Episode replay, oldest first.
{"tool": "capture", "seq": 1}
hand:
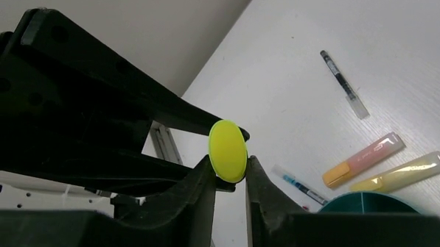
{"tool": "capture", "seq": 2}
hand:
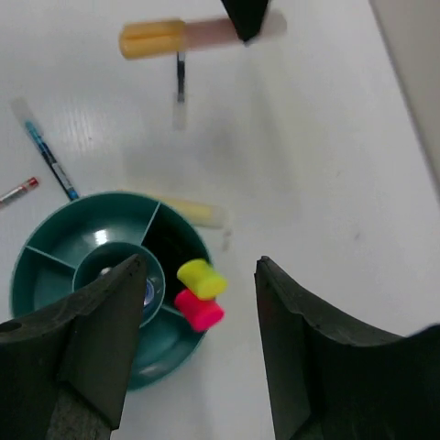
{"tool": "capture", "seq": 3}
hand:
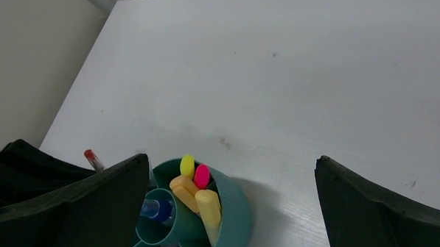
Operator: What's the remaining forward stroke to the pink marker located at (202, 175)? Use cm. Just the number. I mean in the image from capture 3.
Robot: 8.3
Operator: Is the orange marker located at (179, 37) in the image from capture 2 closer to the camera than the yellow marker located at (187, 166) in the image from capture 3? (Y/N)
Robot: Y.
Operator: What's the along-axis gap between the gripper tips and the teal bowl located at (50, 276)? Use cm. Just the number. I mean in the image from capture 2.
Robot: 7.0
